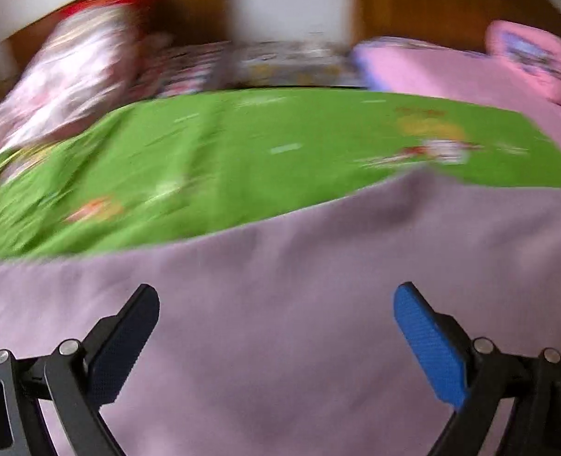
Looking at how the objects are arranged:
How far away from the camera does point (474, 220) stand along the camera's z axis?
0.21m

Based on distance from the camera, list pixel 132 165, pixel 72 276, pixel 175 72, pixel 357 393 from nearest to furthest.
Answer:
1. pixel 357 393
2. pixel 72 276
3. pixel 132 165
4. pixel 175 72

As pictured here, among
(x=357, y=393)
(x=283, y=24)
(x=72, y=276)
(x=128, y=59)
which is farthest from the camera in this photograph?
(x=283, y=24)

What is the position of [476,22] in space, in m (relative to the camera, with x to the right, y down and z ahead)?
(1.045, -1.044, 0.933)

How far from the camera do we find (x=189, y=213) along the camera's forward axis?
230mm

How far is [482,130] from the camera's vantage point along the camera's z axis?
338 mm

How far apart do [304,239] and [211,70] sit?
996mm

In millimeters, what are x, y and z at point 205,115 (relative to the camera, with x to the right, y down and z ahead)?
(-99, -148, 349)

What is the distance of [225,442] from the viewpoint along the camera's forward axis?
0.387 ft

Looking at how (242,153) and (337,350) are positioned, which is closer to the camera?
(337,350)

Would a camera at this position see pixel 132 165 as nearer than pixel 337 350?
No

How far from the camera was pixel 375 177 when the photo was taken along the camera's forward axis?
0.26 m

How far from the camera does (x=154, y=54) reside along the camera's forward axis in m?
1.04

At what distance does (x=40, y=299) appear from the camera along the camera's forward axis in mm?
160

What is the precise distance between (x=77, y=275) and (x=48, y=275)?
1.26 inches

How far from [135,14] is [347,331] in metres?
1.31

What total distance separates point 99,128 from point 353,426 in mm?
448

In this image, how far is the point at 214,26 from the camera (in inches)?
44.42

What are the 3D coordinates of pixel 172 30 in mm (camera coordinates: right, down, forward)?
(-541, -973, 1103)

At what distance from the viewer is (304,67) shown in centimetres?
100.4

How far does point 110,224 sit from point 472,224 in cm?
31.0

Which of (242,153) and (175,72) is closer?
(242,153)

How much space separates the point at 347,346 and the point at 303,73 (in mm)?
1089
